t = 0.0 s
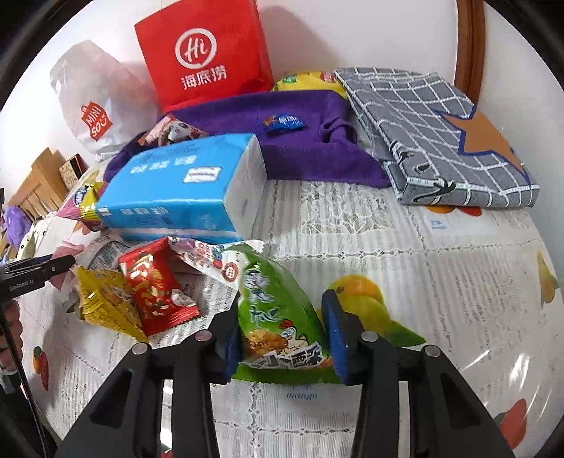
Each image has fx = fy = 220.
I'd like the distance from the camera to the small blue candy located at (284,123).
about 26.3cm
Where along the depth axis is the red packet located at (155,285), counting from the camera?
about 12.9cm
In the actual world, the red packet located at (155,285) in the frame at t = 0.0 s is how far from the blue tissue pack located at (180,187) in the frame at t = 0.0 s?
about 7.1cm
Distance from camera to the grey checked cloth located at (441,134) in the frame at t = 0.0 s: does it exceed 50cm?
nope
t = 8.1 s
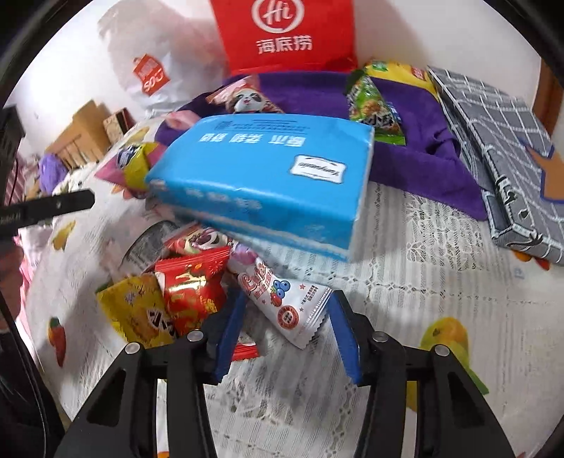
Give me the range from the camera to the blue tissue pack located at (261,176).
about 11.0cm
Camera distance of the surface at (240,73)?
about 30.9cm
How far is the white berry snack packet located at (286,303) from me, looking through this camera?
about 12.0cm
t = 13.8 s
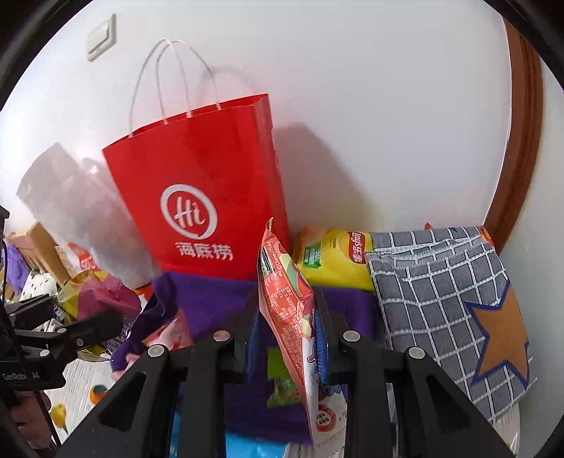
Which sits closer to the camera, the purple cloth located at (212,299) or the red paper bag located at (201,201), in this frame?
the red paper bag
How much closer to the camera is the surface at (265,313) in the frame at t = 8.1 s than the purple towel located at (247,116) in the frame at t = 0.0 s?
20.2cm
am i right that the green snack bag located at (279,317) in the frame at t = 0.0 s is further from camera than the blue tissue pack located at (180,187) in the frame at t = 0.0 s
nope
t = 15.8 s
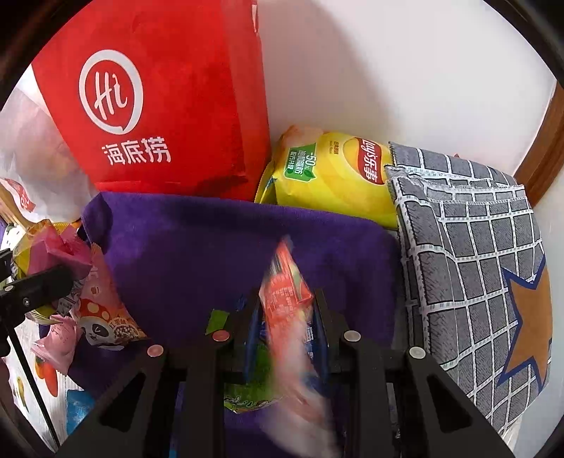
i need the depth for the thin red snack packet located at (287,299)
about 10.3cm
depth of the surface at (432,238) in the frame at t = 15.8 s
about 13.7cm
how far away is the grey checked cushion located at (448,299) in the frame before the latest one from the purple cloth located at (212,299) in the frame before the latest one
about 37.0cm
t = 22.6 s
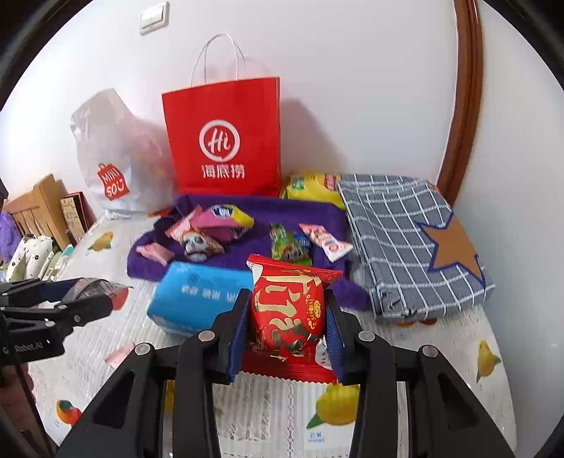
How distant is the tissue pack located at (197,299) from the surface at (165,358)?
about 16.7cm
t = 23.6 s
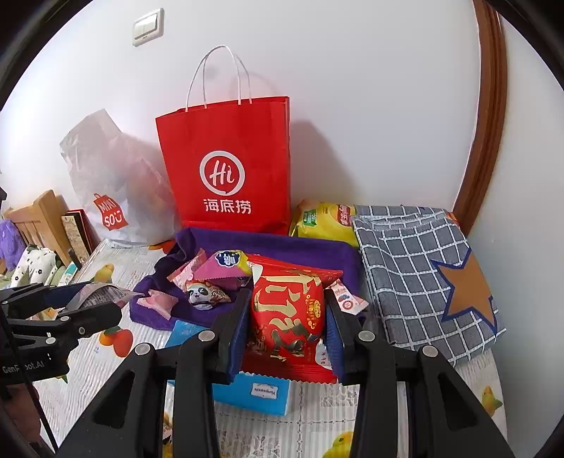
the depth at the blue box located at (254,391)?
about 17.9cm
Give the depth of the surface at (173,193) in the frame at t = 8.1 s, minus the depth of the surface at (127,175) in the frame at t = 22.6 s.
-22.3cm
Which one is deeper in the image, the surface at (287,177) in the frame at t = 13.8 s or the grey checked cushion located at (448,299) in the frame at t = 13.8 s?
the surface at (287,177) in the frame at t = 13.8 s
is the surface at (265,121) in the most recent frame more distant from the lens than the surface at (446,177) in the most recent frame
nope
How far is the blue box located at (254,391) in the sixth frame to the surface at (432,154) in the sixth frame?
about 56.2cm
